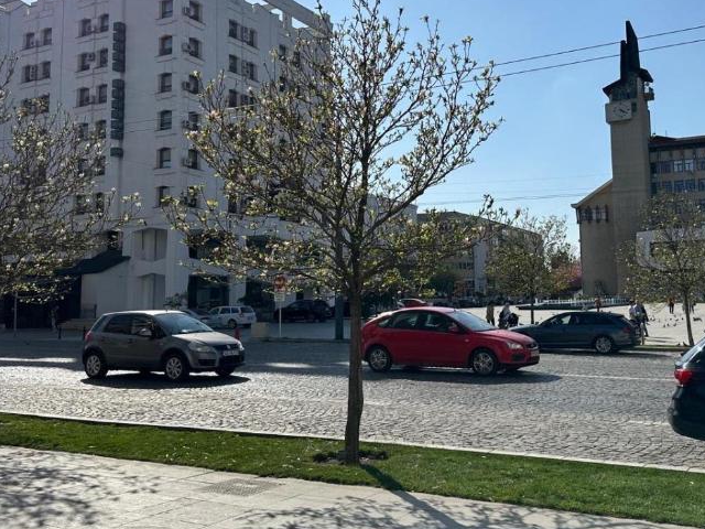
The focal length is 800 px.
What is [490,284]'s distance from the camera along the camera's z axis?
156 feet

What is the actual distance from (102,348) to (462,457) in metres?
13.1

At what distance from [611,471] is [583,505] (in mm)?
1387

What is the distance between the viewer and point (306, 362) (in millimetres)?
24414

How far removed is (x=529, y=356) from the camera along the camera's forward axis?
1827cm

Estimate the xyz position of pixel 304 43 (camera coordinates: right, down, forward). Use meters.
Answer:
(-0.52, -2.40, 8.63)

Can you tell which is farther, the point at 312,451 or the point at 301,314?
the point at 301,314

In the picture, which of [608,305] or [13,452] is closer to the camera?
[13,452]

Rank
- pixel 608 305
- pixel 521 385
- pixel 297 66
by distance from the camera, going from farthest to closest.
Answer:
pixel 608 305, pixel 521 385, pixel 297 66

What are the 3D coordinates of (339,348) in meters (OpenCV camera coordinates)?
(-0.45, 3.14, 30.67)

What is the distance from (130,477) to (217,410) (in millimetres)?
5424

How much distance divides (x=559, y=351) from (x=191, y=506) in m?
20.9

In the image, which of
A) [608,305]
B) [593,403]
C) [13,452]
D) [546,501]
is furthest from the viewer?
[608,305]

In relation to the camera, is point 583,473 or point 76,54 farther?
point 76,54

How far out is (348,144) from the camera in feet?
27.7

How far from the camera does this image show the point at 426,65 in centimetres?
841

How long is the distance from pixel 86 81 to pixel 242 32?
11024 mm

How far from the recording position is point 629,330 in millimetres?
25847

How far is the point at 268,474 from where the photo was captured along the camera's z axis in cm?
848

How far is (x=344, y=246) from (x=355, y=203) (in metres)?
0.51

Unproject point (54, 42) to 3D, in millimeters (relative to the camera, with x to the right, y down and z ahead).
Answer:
(-20787, -15550, 56535)

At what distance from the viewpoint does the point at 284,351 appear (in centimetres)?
2947

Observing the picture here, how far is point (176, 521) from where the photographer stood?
670 cm
